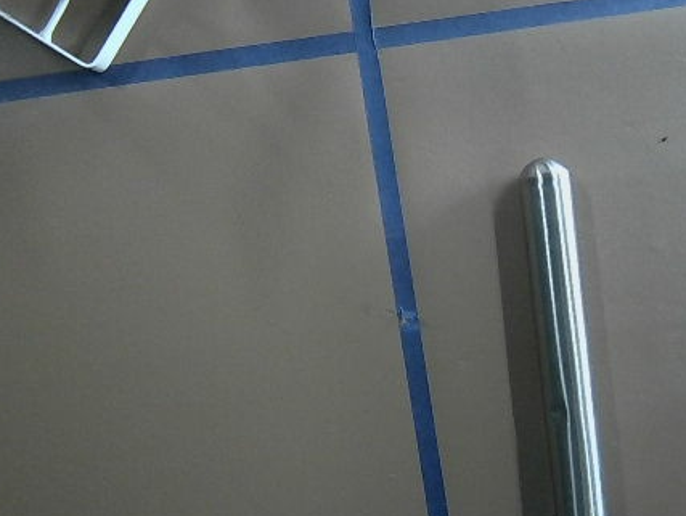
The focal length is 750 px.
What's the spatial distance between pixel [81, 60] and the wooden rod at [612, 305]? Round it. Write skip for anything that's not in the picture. skip
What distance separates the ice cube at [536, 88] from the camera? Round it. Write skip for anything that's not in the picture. skip
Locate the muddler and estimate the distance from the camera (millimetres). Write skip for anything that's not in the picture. [564, 404], 345 millimetres
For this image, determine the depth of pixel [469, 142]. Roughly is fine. 352 millimetres
